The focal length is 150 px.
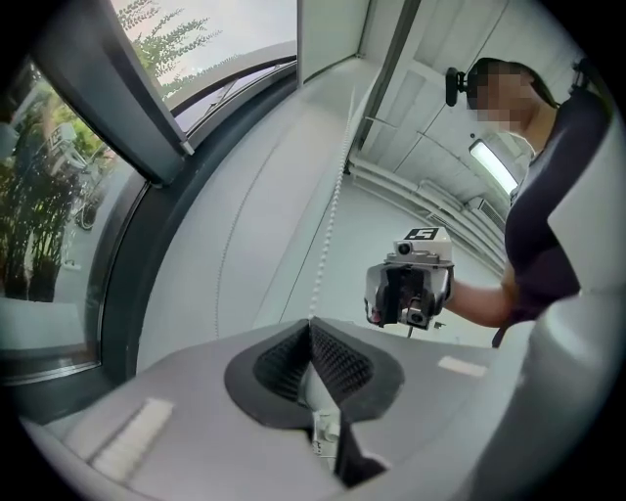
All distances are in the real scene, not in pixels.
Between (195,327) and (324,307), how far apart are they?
1.633 m

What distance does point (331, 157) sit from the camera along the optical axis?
0.956ft

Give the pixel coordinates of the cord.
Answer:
(330, 224)

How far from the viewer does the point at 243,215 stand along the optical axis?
25.4 centimetres

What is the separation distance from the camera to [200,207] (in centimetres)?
25.5

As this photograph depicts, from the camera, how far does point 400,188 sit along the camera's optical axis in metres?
1.737

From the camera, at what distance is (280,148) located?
0.961ft

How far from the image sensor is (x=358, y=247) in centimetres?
188.0

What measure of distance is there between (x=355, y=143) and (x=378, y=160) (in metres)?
0.449

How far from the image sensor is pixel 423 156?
144.4cm

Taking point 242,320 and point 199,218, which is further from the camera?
point 199,218

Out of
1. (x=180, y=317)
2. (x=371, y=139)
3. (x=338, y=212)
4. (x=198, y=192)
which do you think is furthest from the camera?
(x=338, y=212)

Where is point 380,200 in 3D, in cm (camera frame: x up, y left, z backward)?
(73.4, -109.7, -205.9)

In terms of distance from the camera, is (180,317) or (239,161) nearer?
(180,317)

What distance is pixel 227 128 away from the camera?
0.857 ft

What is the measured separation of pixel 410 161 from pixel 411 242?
2.217 metres

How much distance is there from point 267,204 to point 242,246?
0.292 feet

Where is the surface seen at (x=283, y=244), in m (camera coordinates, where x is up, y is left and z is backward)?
(0.007, 0.043, -0.246)
